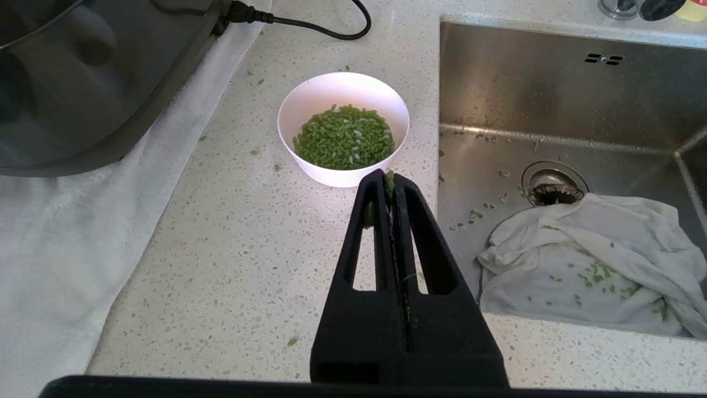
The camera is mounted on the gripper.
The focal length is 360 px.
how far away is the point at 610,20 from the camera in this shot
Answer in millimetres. roughly 508 mm
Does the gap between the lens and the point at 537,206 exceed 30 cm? yes
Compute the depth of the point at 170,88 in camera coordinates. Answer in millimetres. roughly 315 mm
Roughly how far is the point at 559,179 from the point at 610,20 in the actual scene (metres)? roughly 0.245 m
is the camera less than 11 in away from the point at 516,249 no
